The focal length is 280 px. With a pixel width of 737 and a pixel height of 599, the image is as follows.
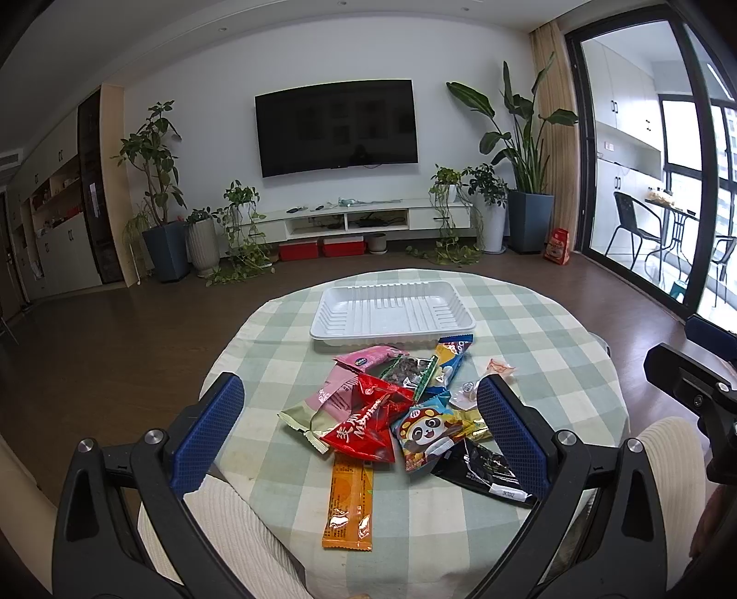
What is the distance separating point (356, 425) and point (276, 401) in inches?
5.77

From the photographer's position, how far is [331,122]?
6.775 feet

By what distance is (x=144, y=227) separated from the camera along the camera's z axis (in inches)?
85.88

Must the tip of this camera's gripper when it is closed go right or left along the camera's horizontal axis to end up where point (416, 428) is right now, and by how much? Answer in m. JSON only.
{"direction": "right", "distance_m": 0.061}

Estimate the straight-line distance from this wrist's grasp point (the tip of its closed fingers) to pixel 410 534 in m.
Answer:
0.205

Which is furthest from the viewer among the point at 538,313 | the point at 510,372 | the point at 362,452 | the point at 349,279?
the point at 349,279

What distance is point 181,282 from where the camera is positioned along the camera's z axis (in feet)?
7.524

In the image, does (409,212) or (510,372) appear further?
(409,212)

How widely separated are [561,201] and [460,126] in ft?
3.732

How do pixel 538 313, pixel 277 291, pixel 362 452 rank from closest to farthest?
1. pixel 362 452
2. pixel 538 313
3. pixel 277 291

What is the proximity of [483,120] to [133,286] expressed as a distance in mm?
3895

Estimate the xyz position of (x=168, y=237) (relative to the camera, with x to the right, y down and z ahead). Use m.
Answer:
(-1.696, -0.516, 2.082)

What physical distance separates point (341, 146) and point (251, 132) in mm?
833

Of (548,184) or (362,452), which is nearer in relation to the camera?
(362,452)

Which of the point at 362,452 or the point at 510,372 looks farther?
the point at 510,372

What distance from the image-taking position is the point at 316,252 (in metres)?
2.401

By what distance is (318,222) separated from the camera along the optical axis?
237.3 centimetres

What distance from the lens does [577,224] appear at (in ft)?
6.924

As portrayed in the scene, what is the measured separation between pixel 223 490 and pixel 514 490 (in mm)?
305

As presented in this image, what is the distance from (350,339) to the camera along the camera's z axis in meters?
0.450

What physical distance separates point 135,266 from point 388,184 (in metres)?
2.721

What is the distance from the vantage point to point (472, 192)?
213.4 centimetres

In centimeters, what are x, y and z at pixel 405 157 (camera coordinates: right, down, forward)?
(38.9, -116.4, 219.2)

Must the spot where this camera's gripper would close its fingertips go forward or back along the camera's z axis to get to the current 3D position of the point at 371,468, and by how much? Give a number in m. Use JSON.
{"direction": "forward", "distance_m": 0.138}

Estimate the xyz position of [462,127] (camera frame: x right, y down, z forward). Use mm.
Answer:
(903, -1471, 2080)

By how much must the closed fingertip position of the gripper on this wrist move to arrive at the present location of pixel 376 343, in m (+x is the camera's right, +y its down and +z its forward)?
(0.027, 0.042, 0.327)

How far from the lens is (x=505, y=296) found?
585mm
